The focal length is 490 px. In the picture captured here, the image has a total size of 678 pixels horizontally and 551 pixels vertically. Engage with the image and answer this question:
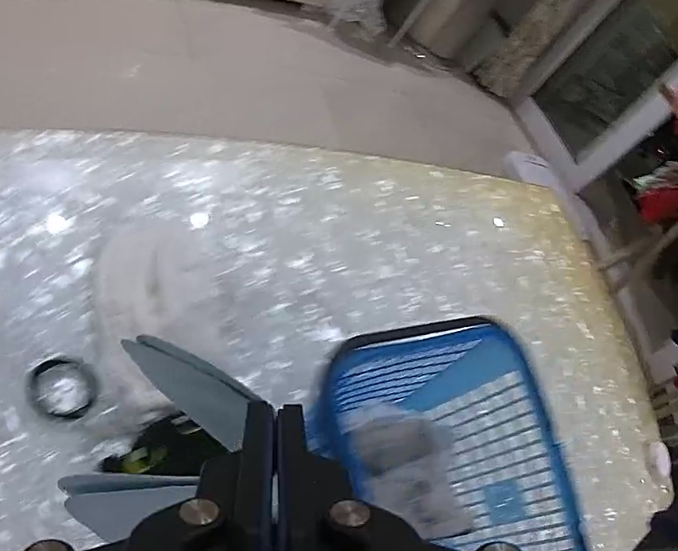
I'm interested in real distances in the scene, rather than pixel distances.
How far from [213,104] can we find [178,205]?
855mm

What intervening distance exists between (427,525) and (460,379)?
115mm

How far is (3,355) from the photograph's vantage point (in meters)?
0.280

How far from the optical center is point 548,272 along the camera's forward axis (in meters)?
0.683

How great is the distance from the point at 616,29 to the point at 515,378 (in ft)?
7.585

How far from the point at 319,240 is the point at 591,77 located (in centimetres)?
226.3

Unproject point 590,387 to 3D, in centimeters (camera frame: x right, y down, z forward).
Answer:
(36.0, 15.2, 61.3)

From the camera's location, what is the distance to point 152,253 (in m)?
0.362

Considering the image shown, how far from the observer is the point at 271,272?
0.434 metres

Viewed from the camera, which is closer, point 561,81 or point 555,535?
point 555,535

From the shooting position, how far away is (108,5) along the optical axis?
1164mm

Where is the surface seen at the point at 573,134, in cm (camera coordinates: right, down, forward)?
(113.2, -66.3, 206.4)

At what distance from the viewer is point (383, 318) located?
18.64 inches

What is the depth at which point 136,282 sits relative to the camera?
0.343m

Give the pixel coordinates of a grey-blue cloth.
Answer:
[186,381]

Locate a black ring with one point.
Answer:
(63,387)

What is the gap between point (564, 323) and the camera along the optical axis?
0.645 meters

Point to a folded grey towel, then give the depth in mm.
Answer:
[402,463], 327 mm

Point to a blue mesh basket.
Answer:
(512,381)

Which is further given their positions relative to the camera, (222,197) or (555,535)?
(222,197)

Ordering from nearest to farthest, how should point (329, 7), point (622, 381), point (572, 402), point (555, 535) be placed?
point (555, 535)
point (572, 402)
point (622, 381)
point (329, 7)
